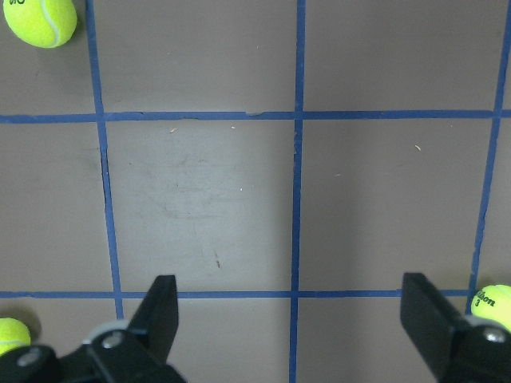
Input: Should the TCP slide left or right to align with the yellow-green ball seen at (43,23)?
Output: Left.
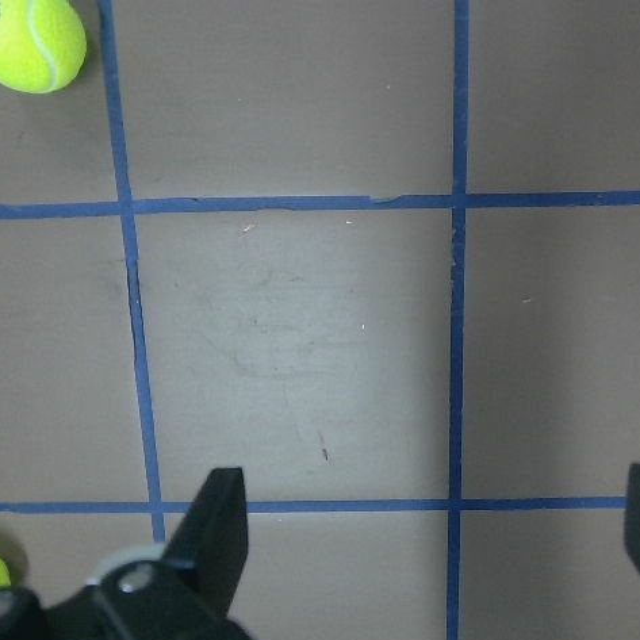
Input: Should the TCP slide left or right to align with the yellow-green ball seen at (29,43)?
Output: Left.
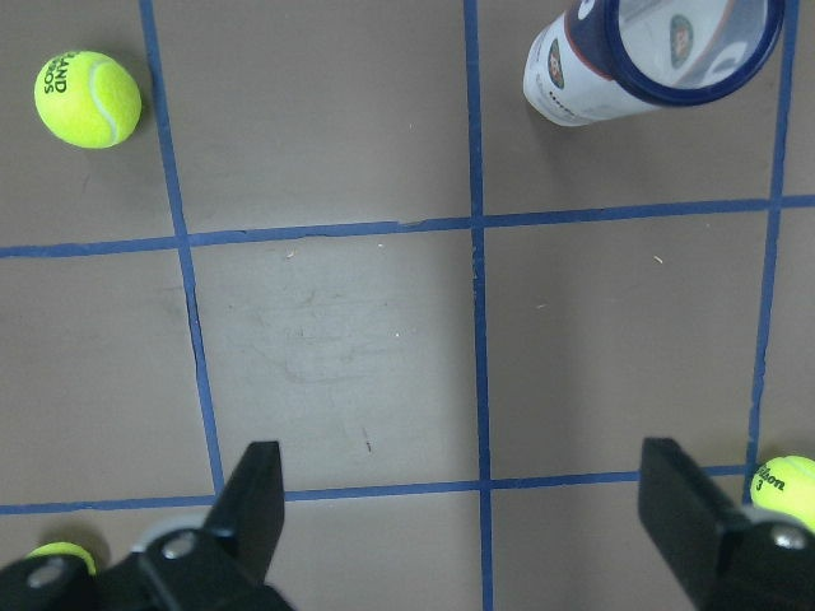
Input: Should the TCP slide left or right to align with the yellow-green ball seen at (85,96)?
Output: Left.
